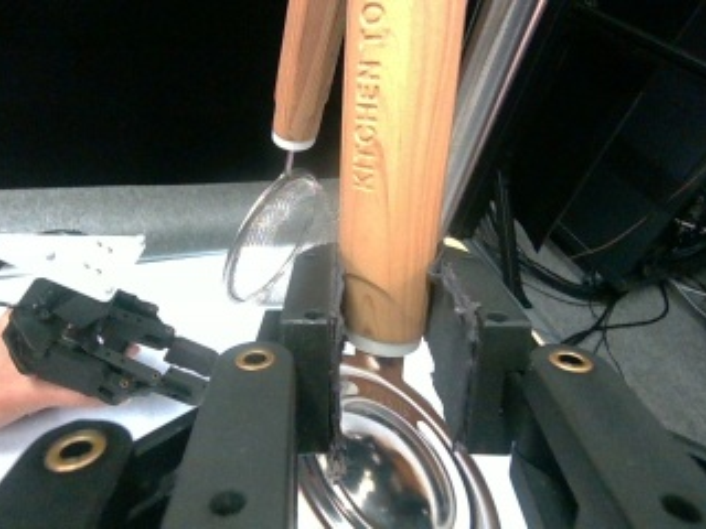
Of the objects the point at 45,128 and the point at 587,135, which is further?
the point at 587,135

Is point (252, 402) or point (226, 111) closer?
point (252, 402)

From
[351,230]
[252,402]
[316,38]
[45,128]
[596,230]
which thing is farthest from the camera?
[596,230]

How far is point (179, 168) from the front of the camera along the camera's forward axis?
130.8cm

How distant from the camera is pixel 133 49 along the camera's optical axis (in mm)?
1048

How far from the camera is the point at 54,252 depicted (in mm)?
270

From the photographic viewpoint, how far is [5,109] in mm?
1028

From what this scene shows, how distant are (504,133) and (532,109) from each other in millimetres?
101

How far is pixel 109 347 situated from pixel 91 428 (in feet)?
1.051

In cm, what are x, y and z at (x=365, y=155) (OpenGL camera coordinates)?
(0.2, 2.2, -9.5)

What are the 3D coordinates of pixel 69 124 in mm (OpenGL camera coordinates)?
(-672, 332, -1107)

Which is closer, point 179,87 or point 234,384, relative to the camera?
point 234,384

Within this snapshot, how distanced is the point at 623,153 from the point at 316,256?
1.532 m

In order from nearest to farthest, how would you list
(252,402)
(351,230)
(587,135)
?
(252,402), (351,230), (587,135)

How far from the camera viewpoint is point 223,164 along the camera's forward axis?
1.352 m

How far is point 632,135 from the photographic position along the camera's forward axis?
1350 mm

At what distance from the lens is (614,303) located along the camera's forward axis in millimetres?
1637

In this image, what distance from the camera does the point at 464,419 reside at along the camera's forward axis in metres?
0.081

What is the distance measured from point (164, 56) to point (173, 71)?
0.132 ft

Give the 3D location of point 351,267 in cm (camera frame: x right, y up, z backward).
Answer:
(0.0, -0.1, -10.3)

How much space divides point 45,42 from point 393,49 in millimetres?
1174

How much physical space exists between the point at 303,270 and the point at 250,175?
138.3 centimetres

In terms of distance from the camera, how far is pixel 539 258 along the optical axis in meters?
1.667
